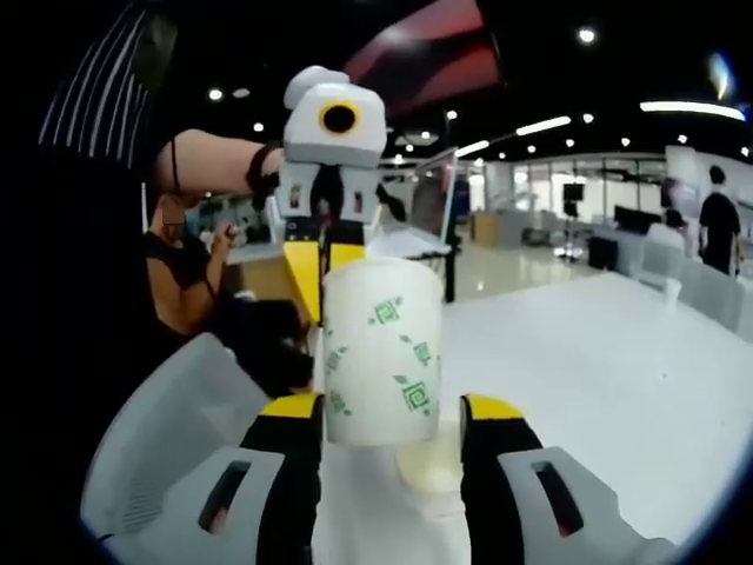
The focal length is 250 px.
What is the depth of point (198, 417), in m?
0.168
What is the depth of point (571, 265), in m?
3.609
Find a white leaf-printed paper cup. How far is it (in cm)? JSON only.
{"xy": [382, 303], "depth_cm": 10.9}
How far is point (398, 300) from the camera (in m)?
0.110
